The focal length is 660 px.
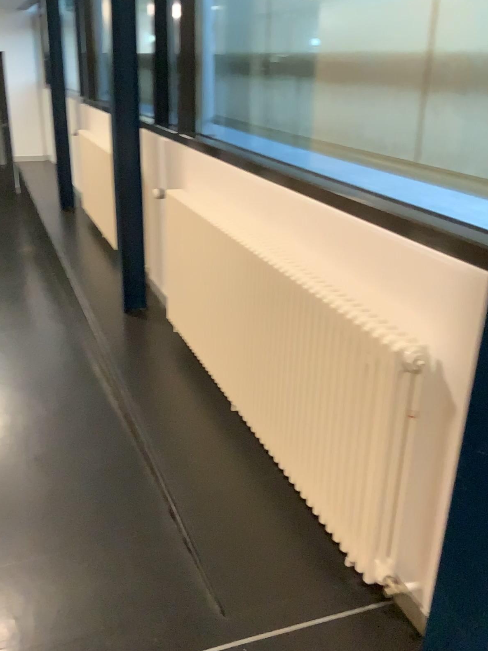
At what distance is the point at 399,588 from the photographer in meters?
1.90

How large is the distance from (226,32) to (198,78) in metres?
0.44

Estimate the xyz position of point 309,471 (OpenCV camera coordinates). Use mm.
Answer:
(218, 484, 2175)

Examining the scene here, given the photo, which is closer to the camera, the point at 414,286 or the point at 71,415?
the point at 414,286

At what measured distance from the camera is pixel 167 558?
83.5 inches

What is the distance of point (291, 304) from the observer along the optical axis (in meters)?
2.19

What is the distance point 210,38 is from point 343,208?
2207 mm

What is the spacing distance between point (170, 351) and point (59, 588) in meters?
1.73

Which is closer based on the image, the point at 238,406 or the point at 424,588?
the point at 424,588

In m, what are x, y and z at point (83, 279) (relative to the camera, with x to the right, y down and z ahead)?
(-1.18, -0.34, 4.82)

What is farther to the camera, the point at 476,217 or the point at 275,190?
the point at 275,190

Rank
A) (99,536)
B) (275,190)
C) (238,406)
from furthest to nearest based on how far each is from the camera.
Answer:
(238,406)
(275,190)
(99,536)

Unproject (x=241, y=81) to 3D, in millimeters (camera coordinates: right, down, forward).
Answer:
(-12, -1207, 3276)

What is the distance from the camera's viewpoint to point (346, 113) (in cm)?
238

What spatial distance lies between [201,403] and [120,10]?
2237 mm

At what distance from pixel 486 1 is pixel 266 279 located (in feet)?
3.52

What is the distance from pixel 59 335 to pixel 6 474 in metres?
1.71

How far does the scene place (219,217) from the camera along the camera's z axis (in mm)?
2879

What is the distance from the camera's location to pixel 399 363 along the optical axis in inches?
65.4

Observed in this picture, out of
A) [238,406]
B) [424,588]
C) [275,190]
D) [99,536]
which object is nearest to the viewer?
[424,588]

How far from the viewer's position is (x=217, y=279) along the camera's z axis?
2.88 metres

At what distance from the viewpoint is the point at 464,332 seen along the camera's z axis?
158 cm

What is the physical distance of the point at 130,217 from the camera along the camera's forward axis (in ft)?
13.1
